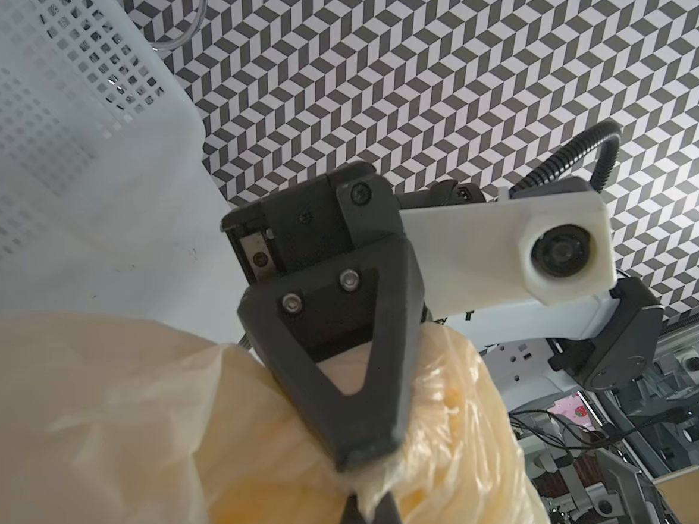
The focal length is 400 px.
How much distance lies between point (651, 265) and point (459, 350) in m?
0.76

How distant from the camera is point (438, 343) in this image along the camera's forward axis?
129 millimetres

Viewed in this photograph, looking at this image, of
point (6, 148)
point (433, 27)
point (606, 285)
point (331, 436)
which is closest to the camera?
point (331, 436)

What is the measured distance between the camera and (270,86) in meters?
0.64

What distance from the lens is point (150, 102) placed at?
1.355 feet

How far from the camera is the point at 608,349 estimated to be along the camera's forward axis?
0.33m

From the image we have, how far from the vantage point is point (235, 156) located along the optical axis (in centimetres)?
68.1

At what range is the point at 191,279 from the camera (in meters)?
0.48

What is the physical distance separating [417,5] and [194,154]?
41.0 centimetres

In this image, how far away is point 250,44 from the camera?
0.63 meters

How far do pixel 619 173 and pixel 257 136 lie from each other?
1.943 ft

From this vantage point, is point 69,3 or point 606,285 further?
point 69,3

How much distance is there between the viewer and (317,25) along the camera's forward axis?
0.61 metres

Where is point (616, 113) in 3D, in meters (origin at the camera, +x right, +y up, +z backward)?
(0.410, 0.214, -0.629)

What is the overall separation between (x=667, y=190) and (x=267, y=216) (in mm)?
753

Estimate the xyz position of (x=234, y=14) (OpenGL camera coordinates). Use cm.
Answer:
(-17.7, 35.4, -61.4)

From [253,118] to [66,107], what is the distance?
0.30m

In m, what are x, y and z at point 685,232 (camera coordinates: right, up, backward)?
(0.565, 0.048, -0.688)

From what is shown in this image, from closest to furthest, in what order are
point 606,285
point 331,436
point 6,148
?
point 331,436 < point 606,285 < point 6,148

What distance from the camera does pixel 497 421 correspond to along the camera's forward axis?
117 millimetres

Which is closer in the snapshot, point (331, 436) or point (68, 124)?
point (331, 436)

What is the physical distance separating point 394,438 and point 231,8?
680mm
